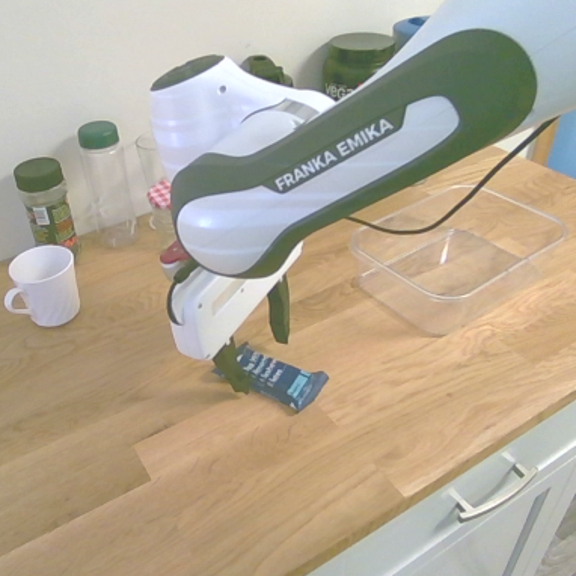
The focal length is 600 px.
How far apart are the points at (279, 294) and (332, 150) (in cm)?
34.1
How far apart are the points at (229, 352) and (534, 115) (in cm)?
37.6
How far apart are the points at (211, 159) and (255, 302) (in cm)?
24.1
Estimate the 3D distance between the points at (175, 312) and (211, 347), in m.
0.06
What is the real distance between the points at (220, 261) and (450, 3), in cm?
20.7
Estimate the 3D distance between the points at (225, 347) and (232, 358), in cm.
2.1
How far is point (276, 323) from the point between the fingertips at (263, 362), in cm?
4.8
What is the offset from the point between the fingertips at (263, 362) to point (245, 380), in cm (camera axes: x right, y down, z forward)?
-2.3, 1.3, -4.6
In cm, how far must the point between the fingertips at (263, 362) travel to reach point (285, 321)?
5.4
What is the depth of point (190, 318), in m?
0.54
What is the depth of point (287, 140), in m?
0.36
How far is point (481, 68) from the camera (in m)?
0.29
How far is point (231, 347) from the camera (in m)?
0.61
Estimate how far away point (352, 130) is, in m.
0.33
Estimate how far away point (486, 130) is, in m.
0.30
